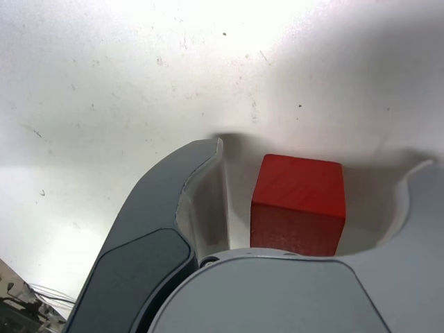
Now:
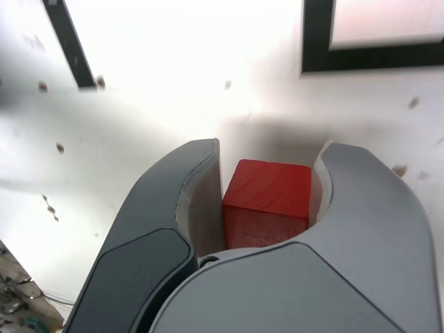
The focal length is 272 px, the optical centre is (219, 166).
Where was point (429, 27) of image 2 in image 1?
out of view
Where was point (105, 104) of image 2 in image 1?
out of view
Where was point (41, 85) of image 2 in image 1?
out of view
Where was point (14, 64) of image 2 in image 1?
out of view
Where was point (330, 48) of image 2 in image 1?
out of view
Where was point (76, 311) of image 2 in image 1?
on the gripper
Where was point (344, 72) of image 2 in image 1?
out of view
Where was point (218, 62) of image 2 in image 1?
out of view
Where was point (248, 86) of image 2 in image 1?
out of view
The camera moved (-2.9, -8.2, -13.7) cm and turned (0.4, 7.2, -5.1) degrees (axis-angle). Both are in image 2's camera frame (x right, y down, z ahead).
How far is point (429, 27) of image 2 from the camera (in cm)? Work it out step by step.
Same point in image 1: out of view, so can't triangulate
Depth by eye ≈ 15.4 cm
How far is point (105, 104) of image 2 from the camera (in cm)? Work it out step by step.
Same point in image 1: out of view, so can't triangulate
Depth by eye ≈ 24.1 cm
